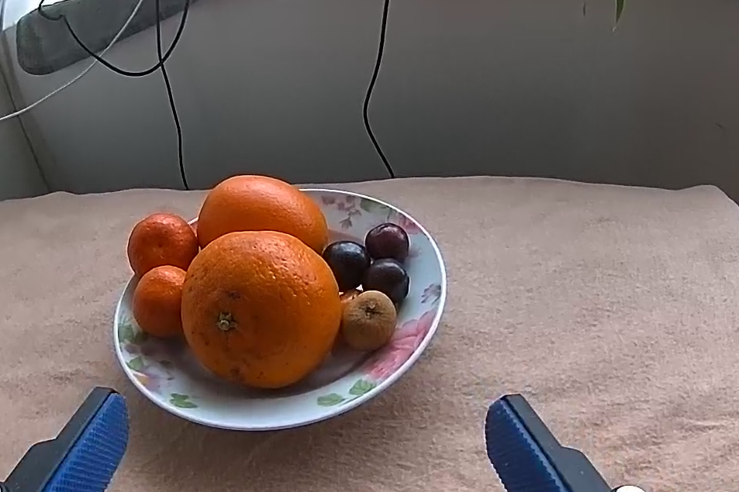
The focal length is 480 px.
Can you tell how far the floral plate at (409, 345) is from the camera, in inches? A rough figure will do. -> 8 in.
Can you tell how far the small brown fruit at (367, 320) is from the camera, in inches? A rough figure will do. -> 8 in.
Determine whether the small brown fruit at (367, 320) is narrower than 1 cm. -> Nope.
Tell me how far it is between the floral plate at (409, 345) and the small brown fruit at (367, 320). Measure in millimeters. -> 22 mm.
